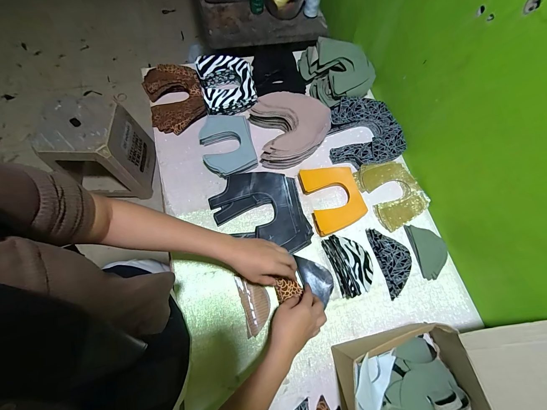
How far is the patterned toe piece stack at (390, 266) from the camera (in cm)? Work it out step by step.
Edges: (367, 229), (394, 299)
True size ≈ 16.5 cm
Apparent size = √((394 - 367)² + (299 - 229)²) = 75 px
Focal length ≈ 240 px
Depth = focal length × true size / apparent size = 240 × 16.5 / 75 = 52.8 cm
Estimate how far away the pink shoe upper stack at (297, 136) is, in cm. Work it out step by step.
Edges: (248, 119), (331, 119)
True size ≈ 20.4 cm
Apparent size = 331 - 248 = 83 px
Depth = focal length × true size / apparent size = 240 × 20.4 / 83 = 59.0 cm
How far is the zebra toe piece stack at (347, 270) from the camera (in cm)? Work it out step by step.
Edges: (334, 234), (358, 295)
True size ≈ 13.4 cm
Apparent size = √((358 - 334)² + (295 - 234)²) = 66 px
Depth = focal length × true size / apparent size = 240 × 13.4 / 66 = 48.7 cm
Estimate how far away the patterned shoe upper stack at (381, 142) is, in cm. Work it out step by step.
Edges: (327, 135), (403, 135)
True size ≈ 19.5 cm
Apparent size = 403 - 327 = 76 px
Depth = focal length × true size / apparent size = 240 × 19.5 / 76 = 61.6 cm
